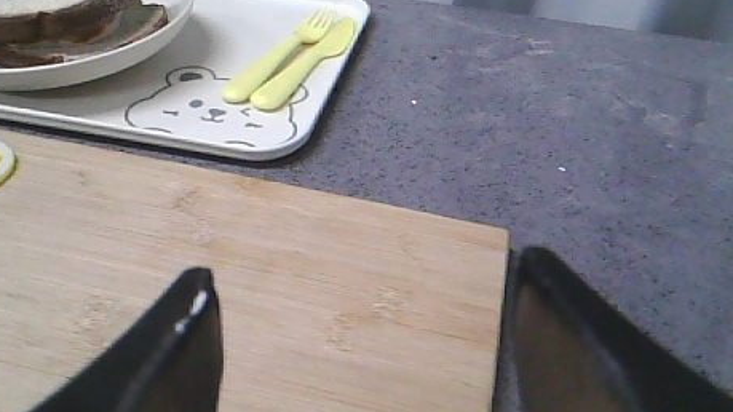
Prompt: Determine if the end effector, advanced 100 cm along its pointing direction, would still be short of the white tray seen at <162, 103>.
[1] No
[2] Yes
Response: [1] No

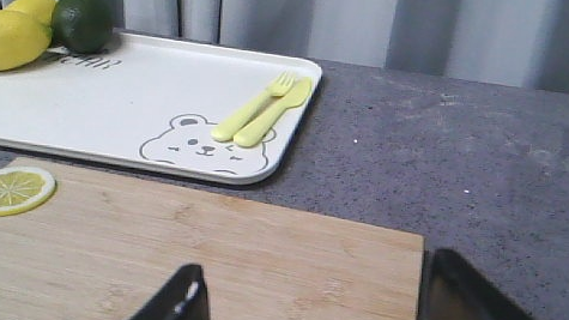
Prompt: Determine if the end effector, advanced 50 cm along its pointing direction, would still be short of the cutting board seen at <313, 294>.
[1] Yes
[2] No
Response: [2] No

